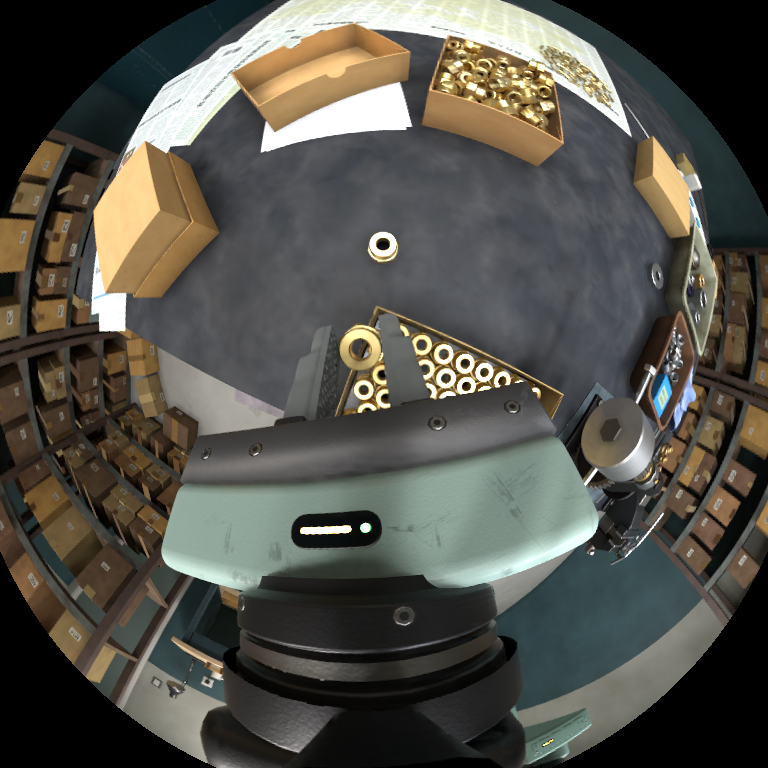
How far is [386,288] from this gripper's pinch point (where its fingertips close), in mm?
105

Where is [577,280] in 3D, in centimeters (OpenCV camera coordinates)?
(23.1, -12.4, 22.2)

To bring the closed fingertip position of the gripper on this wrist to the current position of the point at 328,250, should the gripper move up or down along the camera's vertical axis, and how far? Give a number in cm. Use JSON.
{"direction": "up", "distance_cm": 10.2}

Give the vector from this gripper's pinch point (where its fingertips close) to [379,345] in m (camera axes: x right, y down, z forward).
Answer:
(0.013, 0.008, -0.007)

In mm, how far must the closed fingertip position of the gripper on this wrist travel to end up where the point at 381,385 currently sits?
79

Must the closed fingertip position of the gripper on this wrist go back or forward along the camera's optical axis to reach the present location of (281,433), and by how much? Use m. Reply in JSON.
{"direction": "back", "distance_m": 0.082}

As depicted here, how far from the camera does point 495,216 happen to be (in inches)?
8.21

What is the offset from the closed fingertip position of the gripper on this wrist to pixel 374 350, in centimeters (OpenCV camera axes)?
(1.0, 1.1, -0.6)

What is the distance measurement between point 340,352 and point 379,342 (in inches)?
0.91

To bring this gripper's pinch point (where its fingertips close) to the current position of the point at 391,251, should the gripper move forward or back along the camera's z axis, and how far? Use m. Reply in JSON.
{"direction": "forward", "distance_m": 0.051}

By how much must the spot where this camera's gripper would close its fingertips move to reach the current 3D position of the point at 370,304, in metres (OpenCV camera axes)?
(0.002, -0.047, 0.087)

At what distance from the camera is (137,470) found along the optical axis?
749 millimetres

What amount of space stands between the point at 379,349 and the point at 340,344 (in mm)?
23

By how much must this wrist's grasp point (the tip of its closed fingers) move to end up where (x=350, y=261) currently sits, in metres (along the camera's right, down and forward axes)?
(-0.017, -0.089, 0.076)

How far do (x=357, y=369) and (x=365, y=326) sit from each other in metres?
0.027

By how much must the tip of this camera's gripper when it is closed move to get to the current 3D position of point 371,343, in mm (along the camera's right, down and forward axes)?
(8, 7, -7)

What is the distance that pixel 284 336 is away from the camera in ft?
0.799

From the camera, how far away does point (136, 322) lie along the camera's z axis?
0.235 metres

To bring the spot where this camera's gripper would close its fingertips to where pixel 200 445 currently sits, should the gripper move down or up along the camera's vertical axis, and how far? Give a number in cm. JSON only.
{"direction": "down", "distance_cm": 5.1}

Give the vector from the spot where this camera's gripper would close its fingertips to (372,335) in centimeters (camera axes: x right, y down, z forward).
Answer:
(0.9, 0.3, -0.8)
